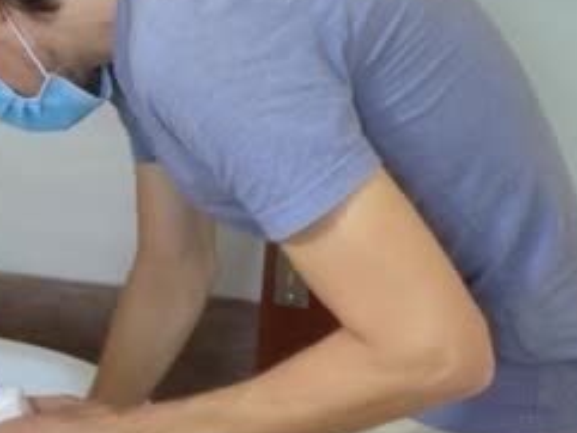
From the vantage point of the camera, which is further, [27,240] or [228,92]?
[27,240]

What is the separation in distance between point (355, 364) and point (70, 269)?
89 centimetres

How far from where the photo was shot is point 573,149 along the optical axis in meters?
1.55

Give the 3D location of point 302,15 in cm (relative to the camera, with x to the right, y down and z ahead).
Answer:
(1, -13, 77)

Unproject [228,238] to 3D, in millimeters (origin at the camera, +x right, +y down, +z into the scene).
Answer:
(-80, 29, 1574)

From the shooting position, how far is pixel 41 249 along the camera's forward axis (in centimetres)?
161

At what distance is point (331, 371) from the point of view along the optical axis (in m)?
0.80

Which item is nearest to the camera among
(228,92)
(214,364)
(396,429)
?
(228,92)

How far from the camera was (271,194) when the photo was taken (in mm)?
742

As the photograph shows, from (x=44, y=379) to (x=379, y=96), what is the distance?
69 cm

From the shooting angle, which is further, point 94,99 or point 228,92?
point 94,99

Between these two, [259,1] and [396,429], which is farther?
[396,429]

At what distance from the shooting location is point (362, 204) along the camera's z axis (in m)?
0.75

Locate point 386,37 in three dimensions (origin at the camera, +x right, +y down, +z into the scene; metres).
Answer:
(0.07, -0.12, 0.83)

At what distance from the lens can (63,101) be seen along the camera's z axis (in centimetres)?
95

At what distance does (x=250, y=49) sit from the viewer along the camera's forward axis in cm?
74

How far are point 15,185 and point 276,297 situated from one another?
1.28ft

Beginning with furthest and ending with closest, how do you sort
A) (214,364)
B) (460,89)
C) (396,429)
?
1. (214,364)
2. (396,429)
3. (460,89)

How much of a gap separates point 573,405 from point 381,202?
1.24 ft

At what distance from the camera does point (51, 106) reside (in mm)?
957

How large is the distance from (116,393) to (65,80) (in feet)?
1.44

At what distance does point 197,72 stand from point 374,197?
0.14 meters

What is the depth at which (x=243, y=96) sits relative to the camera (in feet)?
2.40
